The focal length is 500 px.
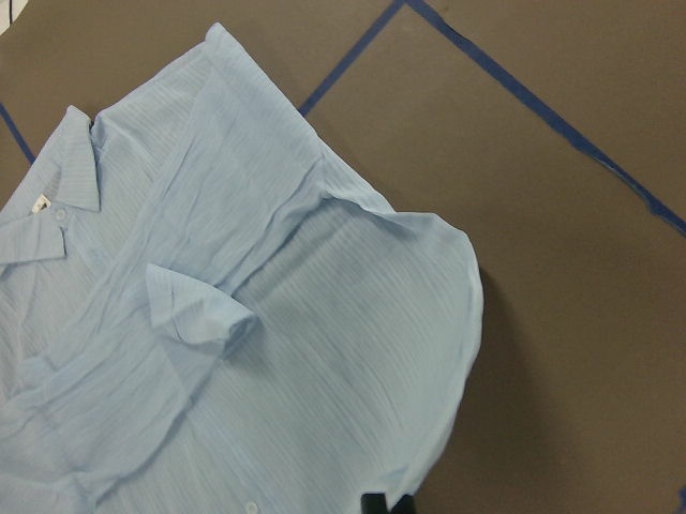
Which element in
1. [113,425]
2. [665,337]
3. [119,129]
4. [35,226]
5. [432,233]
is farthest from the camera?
[35,226]

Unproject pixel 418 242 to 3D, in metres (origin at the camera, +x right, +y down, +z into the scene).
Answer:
(0.058, -0.010, 0.390)

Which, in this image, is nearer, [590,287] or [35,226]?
[590,287]

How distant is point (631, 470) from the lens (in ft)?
1.061

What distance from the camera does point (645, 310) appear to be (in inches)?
12.94

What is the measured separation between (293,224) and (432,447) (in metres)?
0.240

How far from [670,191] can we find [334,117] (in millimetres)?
259

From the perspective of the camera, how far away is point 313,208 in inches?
16.87

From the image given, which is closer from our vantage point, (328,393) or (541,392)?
(541,392)

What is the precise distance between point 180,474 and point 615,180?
438 millimetres

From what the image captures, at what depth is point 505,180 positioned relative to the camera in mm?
371

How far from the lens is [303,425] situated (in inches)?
16.11

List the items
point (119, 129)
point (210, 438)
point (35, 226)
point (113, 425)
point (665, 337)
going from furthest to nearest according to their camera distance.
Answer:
point (35, 226) > point (119, 129) > point (113, 425) > point (210, 438) > point (665, 337)

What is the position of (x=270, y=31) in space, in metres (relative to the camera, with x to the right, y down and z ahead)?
(-0.069, -0.210, 0.464)

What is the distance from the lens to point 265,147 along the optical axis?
17.46 inches

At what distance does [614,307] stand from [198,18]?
460 millimetres

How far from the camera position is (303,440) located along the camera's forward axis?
1.340 ft

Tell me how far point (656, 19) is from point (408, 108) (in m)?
0.181

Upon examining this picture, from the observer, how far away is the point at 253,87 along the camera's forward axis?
451 millimetres

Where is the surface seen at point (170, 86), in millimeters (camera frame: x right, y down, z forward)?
(-176, -172, 503)

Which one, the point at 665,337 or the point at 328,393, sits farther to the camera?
the point at 328,393

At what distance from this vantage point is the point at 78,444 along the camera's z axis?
50.8 centimetres

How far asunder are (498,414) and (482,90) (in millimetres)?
244
